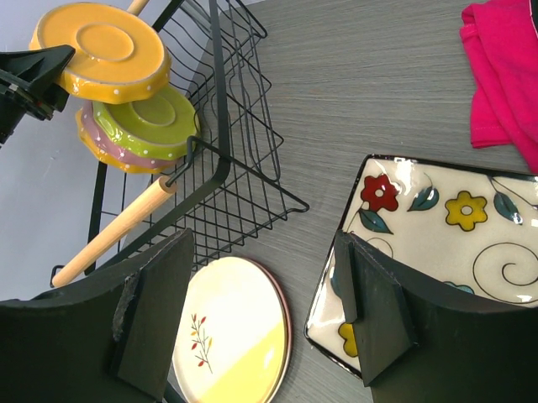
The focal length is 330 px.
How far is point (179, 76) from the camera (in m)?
0.670
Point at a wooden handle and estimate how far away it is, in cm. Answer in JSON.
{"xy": [157, 193], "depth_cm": 27.6}
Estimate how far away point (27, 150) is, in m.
0.612
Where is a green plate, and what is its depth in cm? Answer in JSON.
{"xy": [154, 128], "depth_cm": 56.7}
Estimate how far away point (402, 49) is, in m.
0.422
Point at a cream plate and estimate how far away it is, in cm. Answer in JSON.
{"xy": [230, 357], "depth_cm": 42.7}
